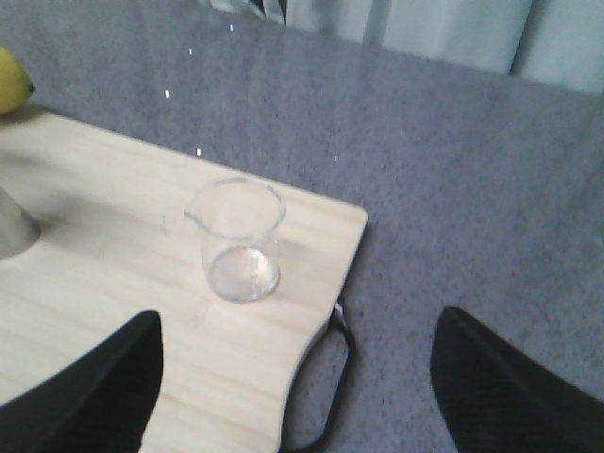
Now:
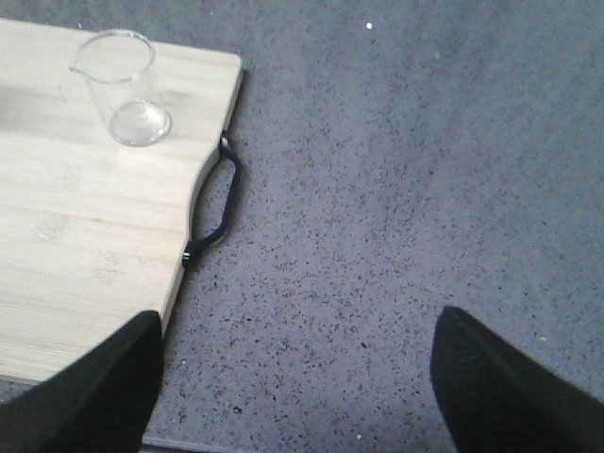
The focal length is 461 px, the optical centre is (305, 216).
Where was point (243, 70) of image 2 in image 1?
[367, 225]
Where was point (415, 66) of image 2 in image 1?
[574, 250]
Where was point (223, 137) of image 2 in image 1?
[337, 305]
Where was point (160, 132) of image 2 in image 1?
[265, 289]
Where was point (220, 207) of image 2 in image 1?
[321, 399]
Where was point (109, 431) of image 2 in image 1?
on the gripper
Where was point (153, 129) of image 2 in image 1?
[257, 284]
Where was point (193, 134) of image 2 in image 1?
[303, 296]
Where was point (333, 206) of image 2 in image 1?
hidden
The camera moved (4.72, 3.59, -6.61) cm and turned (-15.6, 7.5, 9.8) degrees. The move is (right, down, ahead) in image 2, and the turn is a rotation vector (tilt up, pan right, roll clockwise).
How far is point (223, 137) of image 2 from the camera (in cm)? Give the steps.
Match in image 1: (337, 305)
Lens distortion: small
With the camera's turn undone = (337, 305) rotated by (15.6, -7.5, -9.8) degrees = (280, 177)
Disparity in x = 280 − 223 = 57 px
Pixels from centre = 280 − 305 = -25 px
Depth = (focal length × move right − pixels from centre × move ahead) / disparity = (461 × 4.72 − (-25) × (-6.61)) / 57 = (2175.92 − 165.25) / 57 = 2010.67 / 57 = 35.3 cm
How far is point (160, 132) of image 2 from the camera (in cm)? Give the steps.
Match in image 1: (265, 289)
Lens distortion: small
With the camera's turn undone = (265, 289) rotated by (15.6, -7.5, -9.8) degrees = (206, 174)
Disparity in x = 206 − 160 = 46 px
Pixels from centre = 206 − 305 = -99 px
Depth = (focal length × move right − pixels from centre × move ahead) / disparity = (461 × 4.72 − (-99) × (-6.61)) / 46 = (2175.92 − 654.39) / 46 = 1521.53 / 46 = 33.1 cm
